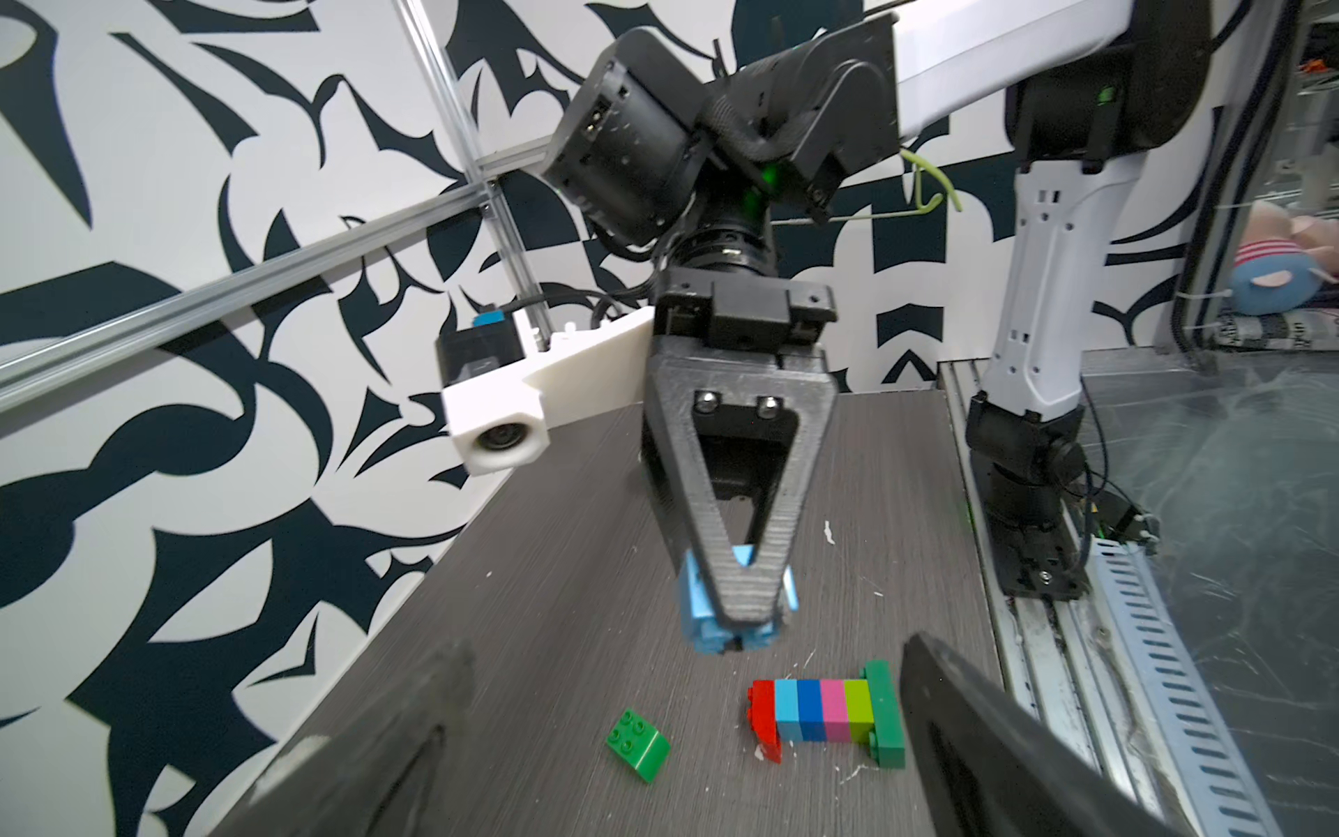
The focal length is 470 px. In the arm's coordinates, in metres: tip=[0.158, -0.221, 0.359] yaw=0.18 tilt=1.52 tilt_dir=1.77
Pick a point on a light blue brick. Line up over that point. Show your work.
Light blue brick: at (699, 616)
Going straight down, the gripper lands: below the image
Gap right in the image ≈ -0.002 m
Gap up in the image ≈ 0.029 m
Image right, in the arm's axes = (cos(yaw), sin(yaw)) = (cos(0.18), sin(0.18)) = (0.984, 0.179)
Image up, in the arm's axes = (-sin(yaw), cos(yaw)) = (-0.179, 0.984)
Move = gap right × image right + gap up × image up = -0.002 × (0.984, 0.179) + 0.029 × (-0.179, 0.984) = (-0.007, 0.028) m
New position = tip + move = (0.158, -0.221) + (-0.007, 0.028) = (0.151, -0.193) m
Length of the move = √((-0.007)² + 0.028²) = 0.029 m
Lined up already (within 0.02 m)? 0.029 ≥ 0.02, so no
